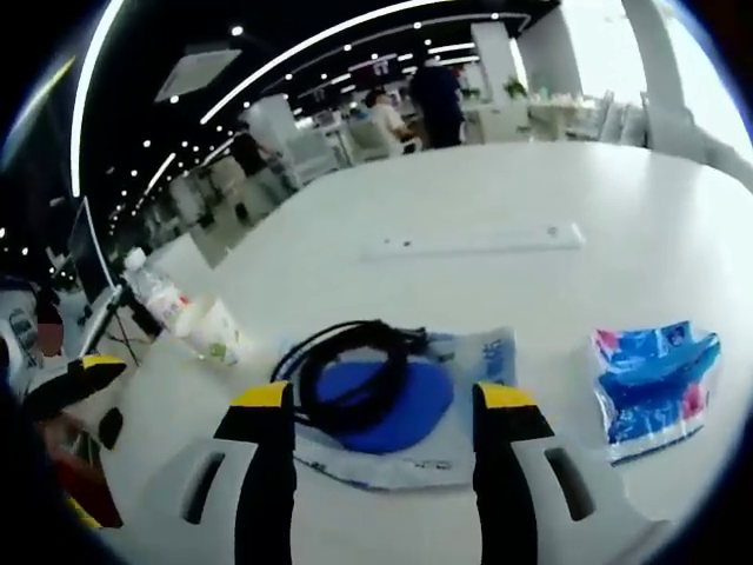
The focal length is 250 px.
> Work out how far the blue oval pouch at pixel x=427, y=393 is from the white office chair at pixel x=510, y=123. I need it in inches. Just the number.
119.5
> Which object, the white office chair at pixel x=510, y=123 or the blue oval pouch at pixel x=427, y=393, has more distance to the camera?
white office chair
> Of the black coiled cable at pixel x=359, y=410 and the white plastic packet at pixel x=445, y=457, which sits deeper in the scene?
black coiled cable
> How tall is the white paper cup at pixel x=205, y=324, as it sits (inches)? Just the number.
3.1
